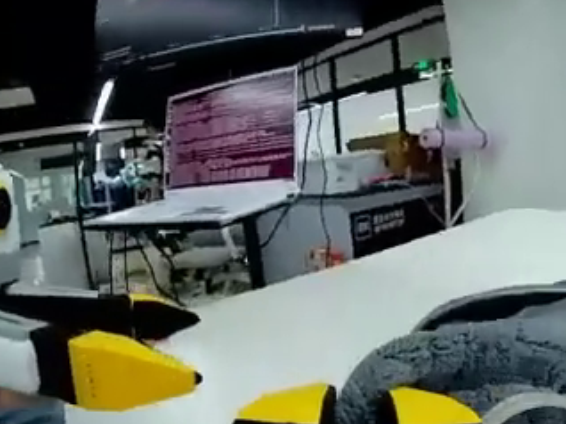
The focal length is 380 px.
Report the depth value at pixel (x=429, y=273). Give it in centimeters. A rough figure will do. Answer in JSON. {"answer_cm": 53}
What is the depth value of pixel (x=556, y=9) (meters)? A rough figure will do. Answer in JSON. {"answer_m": 1.86}
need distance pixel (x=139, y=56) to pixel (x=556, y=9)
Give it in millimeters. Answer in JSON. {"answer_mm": 2722}
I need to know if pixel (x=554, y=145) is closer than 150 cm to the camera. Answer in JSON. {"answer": false}
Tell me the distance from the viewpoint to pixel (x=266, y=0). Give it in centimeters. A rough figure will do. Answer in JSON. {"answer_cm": 67}
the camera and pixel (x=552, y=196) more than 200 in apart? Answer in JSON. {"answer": false}
